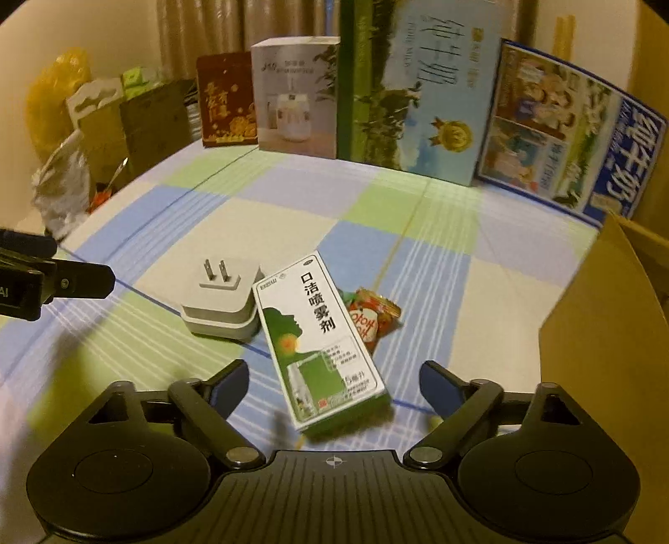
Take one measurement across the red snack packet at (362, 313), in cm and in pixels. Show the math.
Physical span ≈ 3.4 cm
Opposite edges: (349, 304), (387, 332)
Span in pixels = √((387 - 349)² + (332 - 304)²) = 47 px
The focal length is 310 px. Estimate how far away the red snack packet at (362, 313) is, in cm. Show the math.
Distance from the camera = focal length × physical span / span in pixels = 310 × 3.4 / 47 = 22.4 cm
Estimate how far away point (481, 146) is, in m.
0.350
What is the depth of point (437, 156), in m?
0.380
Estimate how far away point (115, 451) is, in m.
0.047
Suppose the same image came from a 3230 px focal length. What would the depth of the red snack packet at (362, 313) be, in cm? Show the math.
Distance from the camera = focal length × physical span / span in pixels = 3230 × 3.4 / 47 = 233.7 cm
